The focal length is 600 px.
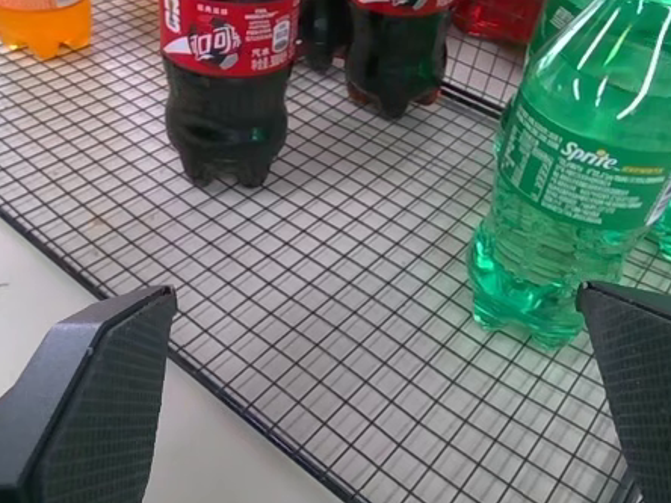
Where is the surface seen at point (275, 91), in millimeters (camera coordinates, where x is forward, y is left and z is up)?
(283, 28, 75)

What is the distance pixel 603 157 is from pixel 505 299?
7.5 centimetres

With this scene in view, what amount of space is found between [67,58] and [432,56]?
24.6cm

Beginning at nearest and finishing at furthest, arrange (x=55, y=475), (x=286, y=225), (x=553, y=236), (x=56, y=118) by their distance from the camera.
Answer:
1. (x=55, y=475)
2. (x=553, y=236)
3. (x=286, y=225)
4. (x=56, y=118)

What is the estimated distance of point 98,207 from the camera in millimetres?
301

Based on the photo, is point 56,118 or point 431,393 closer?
point 431,393

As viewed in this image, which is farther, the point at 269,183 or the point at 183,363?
the point at 269,183

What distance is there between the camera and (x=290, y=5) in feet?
0.859

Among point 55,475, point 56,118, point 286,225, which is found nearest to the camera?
point 55,475

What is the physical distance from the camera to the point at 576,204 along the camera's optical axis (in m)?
0.201

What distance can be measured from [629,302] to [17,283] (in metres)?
0.253

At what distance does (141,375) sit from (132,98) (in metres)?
0.334

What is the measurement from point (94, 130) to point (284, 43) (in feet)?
0.479

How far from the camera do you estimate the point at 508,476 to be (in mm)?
222

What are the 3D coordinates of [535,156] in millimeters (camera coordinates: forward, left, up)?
(204, -68, 32)

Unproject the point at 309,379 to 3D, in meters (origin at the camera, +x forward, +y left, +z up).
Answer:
(0.242, 0.011, -0.052)

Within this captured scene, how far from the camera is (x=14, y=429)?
0.060 meters

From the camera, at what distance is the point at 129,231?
292 mm

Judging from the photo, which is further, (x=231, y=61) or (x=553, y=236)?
(x=231, y=61)

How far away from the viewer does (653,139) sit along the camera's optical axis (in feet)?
0.608

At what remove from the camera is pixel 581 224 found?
205mm

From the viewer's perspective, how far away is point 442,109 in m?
0.401

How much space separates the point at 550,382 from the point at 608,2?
0.488 ft
